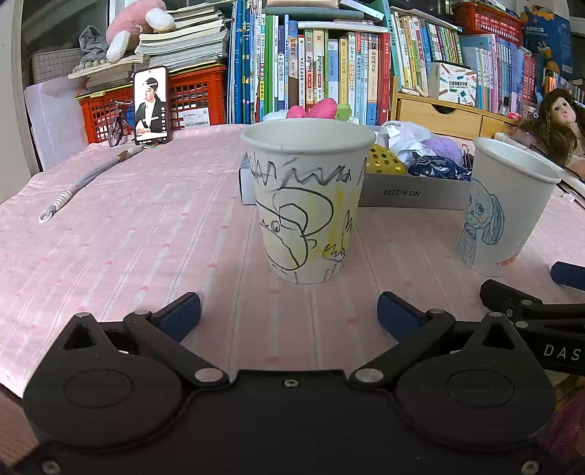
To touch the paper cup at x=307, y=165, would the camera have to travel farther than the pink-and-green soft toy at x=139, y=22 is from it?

no

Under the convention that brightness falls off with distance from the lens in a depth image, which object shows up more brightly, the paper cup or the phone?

the paper cup

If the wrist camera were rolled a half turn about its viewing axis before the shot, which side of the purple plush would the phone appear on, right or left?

right

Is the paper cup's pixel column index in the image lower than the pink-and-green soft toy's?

no

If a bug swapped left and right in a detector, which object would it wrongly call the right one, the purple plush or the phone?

the phone

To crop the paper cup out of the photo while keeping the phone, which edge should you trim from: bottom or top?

bottom

